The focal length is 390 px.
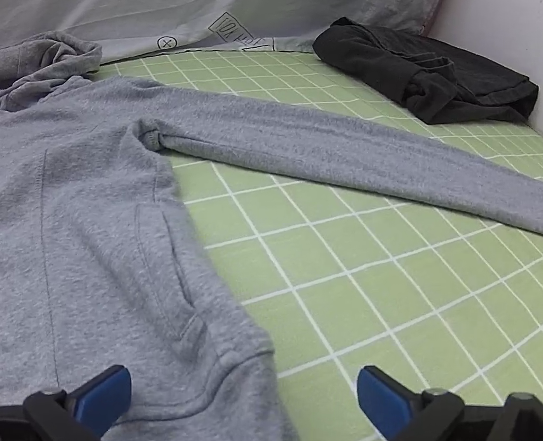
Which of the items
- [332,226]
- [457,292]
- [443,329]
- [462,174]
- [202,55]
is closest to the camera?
[443,329]

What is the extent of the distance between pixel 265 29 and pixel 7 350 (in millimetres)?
582

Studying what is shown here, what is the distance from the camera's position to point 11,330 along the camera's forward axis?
16.5cm

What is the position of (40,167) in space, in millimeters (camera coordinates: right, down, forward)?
(-165, -43, 250)

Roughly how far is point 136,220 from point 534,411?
213 millimetres

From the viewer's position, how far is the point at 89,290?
19.1 cm

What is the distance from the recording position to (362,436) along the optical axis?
156 mm

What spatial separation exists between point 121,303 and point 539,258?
319mm

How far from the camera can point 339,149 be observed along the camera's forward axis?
1.136 feet

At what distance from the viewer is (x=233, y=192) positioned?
0.28m

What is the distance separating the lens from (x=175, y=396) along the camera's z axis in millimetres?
154

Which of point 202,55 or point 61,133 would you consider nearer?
point 61,133

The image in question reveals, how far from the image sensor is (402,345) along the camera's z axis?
199mm

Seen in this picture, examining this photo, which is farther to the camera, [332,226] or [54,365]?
[332,226]

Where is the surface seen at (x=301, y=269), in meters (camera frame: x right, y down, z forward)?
(0.018, 0.029, 0.234)

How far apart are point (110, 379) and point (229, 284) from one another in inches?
4.52

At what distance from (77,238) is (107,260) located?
0.04m

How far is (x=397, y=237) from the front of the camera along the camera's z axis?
27.0 centimetres

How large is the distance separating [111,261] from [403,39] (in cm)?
58.8

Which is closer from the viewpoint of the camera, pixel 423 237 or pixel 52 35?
pixel 423 237

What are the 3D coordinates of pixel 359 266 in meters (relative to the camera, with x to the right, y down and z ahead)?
(0.055, 0.028, 0.242)

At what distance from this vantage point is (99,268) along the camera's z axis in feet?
0.66

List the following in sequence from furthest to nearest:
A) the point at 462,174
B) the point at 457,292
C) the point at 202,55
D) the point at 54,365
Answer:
the point at 202,55 → the point at 462,174 → the point at 457,292 → the point at 54,365
